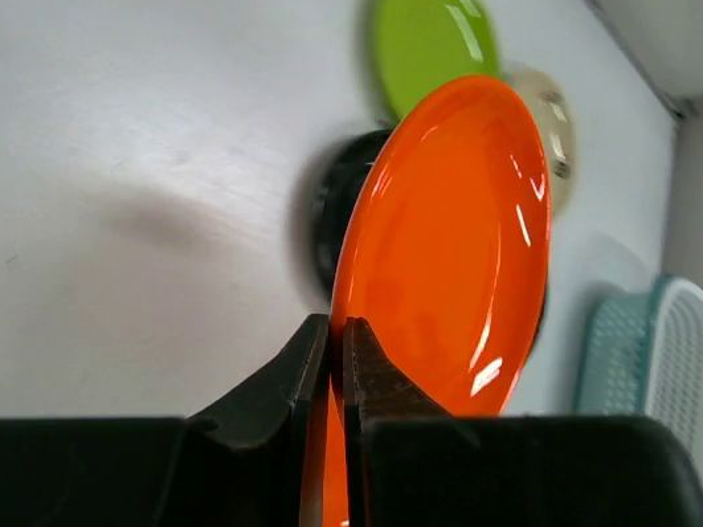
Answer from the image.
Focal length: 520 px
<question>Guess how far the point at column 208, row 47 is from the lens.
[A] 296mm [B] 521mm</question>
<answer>A</answer>
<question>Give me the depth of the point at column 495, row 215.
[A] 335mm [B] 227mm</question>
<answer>B</answer>
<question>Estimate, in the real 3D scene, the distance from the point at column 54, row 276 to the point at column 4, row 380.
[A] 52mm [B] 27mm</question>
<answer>A</answer>
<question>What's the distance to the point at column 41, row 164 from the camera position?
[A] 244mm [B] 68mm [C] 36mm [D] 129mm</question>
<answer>A</answer>
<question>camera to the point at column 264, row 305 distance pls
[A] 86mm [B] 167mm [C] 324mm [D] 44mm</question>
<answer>C</answer>
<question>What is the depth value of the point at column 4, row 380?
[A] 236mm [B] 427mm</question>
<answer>A</answer>
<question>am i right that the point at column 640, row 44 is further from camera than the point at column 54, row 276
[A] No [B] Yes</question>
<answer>B</answer>
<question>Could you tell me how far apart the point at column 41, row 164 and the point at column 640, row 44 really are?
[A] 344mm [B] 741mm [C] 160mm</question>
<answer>B</answer>
